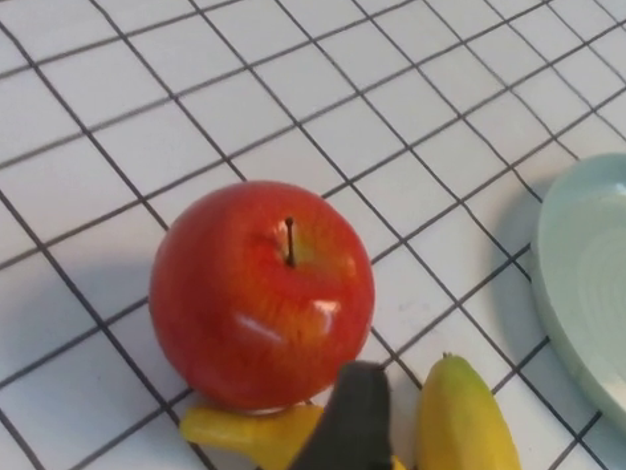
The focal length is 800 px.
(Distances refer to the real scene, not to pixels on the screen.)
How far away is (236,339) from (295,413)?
0.158 ft

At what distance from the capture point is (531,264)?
41.3cm

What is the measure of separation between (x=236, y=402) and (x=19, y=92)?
19.1 centimetres

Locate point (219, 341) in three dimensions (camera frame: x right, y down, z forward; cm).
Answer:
(-3.0, 3.5, 26.1)

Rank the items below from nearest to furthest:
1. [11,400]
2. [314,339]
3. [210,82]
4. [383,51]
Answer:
[314,339], [11,400], [210,82], [383,51]

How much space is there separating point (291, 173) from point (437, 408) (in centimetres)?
14.2

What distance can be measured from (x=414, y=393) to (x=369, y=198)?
0.109 metres

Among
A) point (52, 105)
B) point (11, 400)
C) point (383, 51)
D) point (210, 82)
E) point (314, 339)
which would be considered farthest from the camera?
point (383, 51)

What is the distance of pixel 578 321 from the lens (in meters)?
0.399

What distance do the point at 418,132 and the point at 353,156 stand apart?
0.156 feet

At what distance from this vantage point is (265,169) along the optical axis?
1.297ft

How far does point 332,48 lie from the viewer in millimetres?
461

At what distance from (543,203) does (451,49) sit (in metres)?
0.132

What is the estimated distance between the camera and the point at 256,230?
0.271 metres

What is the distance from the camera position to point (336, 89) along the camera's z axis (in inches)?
17.46

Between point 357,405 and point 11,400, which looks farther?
point 11,400

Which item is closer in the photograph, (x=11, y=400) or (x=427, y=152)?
(x=11, y=400)

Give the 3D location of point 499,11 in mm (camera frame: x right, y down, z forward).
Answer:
(123, -148, 534)

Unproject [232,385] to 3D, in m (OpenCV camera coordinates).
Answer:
(-0.027, 0.051, 0.268)

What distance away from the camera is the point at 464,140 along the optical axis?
1.484 ft

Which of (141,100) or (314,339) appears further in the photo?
(141,100)

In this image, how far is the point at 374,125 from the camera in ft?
1.435

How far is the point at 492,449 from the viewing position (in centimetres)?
30.3
